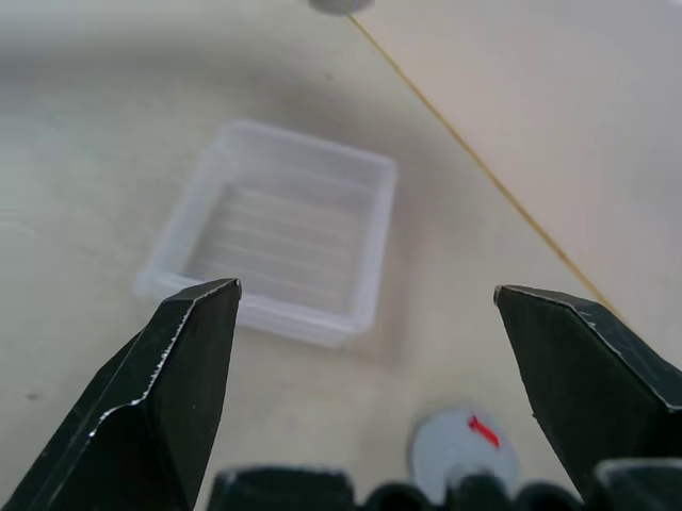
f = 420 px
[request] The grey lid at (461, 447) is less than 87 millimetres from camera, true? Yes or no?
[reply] no
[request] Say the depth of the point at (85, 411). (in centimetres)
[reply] ~6 centimetres
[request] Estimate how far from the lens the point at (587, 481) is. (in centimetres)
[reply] ~7 centimetres
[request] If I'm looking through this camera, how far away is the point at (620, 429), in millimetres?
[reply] ~63 millimetres
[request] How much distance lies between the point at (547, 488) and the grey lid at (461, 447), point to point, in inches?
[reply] ~5 inches
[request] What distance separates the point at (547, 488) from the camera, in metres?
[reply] ~0.05 metres
